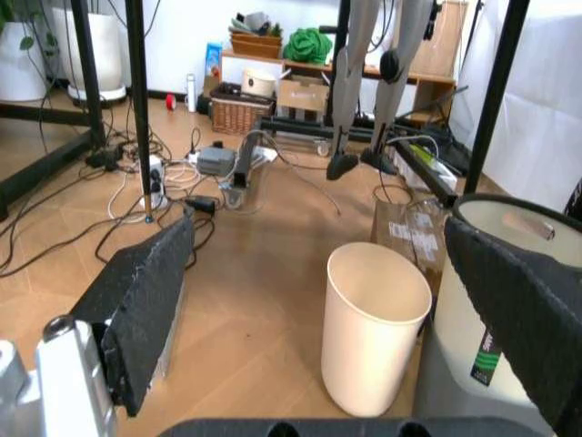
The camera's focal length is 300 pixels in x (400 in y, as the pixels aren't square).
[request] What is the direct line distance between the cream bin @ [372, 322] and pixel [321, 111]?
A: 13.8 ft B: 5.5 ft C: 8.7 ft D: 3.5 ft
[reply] B
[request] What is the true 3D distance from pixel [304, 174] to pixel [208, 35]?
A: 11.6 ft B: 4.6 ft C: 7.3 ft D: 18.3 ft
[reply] B
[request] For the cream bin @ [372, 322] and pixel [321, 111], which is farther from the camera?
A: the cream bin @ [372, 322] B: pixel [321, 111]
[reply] B
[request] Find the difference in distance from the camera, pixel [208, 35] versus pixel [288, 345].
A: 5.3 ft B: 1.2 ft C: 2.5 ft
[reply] A
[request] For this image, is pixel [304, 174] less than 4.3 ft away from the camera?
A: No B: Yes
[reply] A
